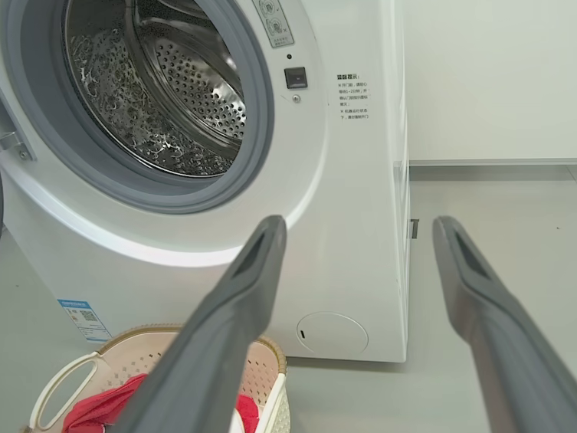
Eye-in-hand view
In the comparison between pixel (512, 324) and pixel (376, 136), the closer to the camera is pixel (512, 324).
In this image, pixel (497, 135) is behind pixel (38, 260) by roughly 10.4 inches.
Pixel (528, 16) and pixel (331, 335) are 30.9 inches apart.
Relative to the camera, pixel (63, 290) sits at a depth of 26.7 inches.
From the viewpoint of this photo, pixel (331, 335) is 22.5 inches away.
